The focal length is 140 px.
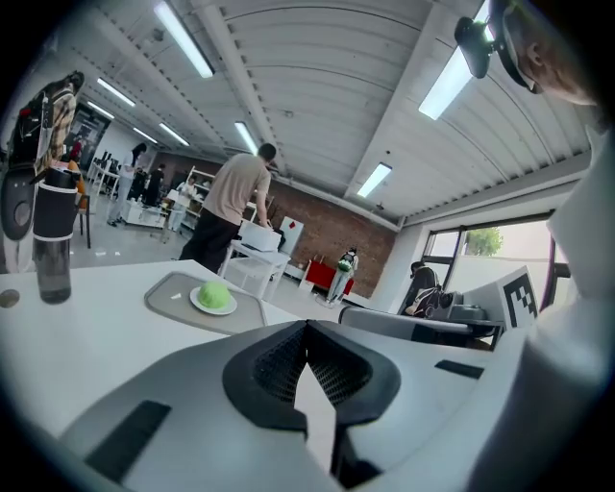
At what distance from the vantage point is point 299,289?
3418 millimetres

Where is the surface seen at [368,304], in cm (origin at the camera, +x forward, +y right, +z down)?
(380.3, 177.8, 162.8)

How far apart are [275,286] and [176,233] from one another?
2.945 m

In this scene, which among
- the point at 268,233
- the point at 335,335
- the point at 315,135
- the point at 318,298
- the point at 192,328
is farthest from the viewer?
the point at 318,298

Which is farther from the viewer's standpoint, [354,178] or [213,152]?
[213,152]

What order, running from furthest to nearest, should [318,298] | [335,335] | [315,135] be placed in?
[318,298] > [315,135] > [335,335]

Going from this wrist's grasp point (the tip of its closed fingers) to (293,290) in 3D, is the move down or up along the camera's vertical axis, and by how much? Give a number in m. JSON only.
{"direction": "down", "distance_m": 0.932}

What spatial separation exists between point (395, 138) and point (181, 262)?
8.320ft

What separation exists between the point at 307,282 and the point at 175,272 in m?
3.249

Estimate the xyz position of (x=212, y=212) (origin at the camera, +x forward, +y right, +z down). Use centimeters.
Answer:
(117.9, -84.9, -31.3)

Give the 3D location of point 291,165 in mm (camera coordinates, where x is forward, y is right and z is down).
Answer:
(3575, -382, -2172)

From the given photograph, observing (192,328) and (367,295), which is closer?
(192,328)

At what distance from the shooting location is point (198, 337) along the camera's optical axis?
26.1cm

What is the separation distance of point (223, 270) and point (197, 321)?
1286mm

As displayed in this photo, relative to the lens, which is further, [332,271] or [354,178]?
[332,271]

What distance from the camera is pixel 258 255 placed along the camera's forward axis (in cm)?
143.4

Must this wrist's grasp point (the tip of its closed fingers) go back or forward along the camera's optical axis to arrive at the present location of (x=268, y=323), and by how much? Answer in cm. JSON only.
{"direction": "forward", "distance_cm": 35.0}

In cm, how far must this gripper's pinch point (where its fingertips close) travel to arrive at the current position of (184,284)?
51.8

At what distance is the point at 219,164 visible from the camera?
160.87 inches

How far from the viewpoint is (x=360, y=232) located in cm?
395.5

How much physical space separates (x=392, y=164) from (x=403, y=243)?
2.183 m

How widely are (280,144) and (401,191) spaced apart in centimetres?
276.0

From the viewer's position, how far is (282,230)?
3.492 m

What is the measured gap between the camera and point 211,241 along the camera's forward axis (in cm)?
122.3

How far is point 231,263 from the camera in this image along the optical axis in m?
1.458

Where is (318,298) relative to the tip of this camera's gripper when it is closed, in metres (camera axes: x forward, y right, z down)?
(3.238, 0.290, 1.171)

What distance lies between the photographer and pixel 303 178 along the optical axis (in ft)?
13.241
